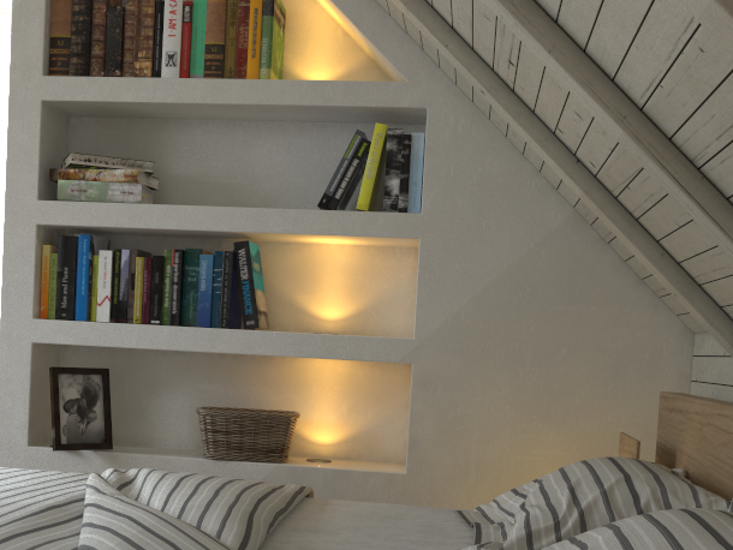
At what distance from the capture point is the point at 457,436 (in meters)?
2.70

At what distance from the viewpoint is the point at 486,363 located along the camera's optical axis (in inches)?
107

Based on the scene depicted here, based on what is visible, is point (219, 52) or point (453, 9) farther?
point (219, 52)

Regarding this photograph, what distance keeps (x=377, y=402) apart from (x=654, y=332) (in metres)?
0.76

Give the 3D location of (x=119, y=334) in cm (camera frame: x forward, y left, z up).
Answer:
(281, 66, -16)

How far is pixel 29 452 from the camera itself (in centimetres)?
282

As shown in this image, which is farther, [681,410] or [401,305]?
[401,305]

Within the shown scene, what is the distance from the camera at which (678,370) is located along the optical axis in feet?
8.74

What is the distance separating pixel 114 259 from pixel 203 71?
0.56m

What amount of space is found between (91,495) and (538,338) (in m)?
1.31

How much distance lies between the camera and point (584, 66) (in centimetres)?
166

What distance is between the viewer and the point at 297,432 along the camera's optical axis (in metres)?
2.95

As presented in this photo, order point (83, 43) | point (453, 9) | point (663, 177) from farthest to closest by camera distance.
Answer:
point (83, 43), point (453, 9), point (663, 177)

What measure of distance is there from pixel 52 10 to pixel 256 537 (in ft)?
6.20

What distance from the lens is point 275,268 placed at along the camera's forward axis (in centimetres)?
299

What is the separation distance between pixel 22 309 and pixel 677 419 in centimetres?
172

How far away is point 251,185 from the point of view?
119 inches

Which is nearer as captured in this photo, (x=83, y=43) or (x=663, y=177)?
(x=663, y=177)

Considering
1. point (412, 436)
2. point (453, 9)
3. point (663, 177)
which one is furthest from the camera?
point (412, 436)

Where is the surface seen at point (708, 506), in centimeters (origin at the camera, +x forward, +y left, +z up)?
(160, -52, -35)

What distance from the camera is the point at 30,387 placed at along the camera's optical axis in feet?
9.29

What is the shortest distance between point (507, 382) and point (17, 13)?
1640mm

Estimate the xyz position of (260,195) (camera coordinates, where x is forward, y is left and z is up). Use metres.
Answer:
(3.01, 0.30, 0.22)
